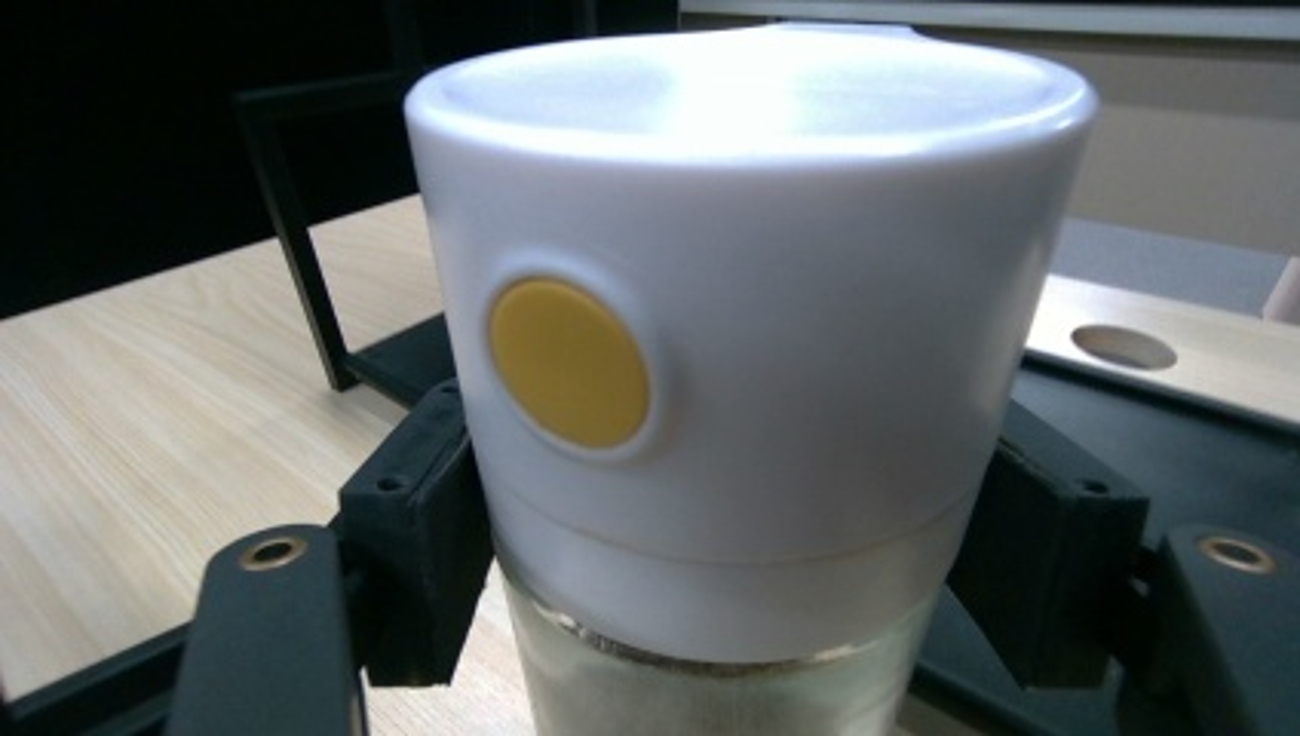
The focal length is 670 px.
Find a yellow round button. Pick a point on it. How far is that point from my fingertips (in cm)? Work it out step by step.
Where the fingertips would meet: at (701, 406), depth ≈ 11.2 cm
Yellow round button: at (571, 366), depth ≈ 5.1 cm
Forward = object depth - fingertip depth = 5.1 - 11.2 = -6.1 cm
Right of the fingertips ≈ -1.5 cm
Down from the fingertips ≈ -0.7 cm
Distance = √(forward² + right² + down²) = √((-6.1)² + (-1.5)² + (-0.7)²) = 6.3 cm
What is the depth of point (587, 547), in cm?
6.1
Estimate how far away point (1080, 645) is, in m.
0.071
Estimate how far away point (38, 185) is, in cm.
92.9
